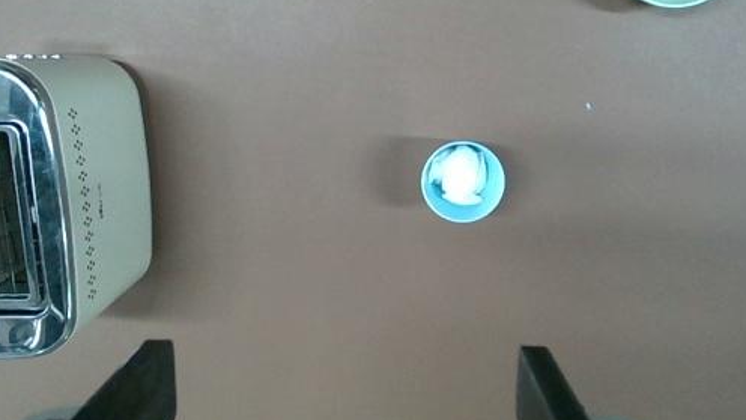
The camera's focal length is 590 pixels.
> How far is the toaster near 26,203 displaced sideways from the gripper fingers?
left 0.281 m
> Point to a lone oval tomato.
no lone oval tomato visible
